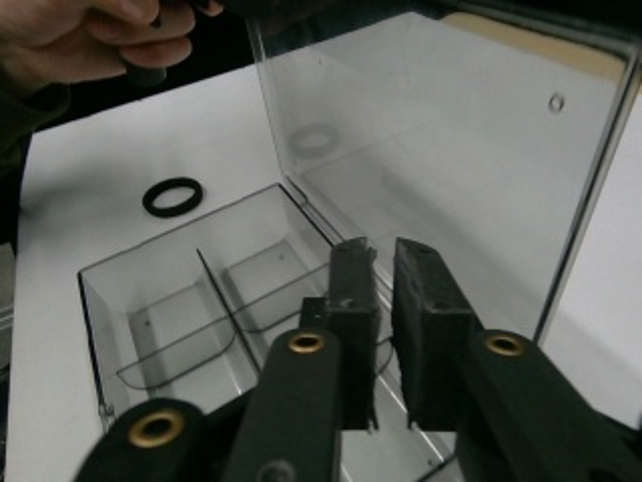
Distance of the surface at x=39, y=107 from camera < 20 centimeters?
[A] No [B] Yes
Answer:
[A]
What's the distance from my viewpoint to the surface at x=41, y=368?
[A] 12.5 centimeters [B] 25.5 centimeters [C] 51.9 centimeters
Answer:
[B]
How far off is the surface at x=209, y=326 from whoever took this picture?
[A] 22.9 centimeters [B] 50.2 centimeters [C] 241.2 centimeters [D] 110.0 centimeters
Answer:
[A]
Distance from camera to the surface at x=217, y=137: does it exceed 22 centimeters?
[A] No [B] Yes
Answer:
[B]
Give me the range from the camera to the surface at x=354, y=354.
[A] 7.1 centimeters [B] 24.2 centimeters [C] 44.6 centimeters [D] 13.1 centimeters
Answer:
[A]
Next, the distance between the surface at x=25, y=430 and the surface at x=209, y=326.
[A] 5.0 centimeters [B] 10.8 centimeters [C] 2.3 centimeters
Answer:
[B]
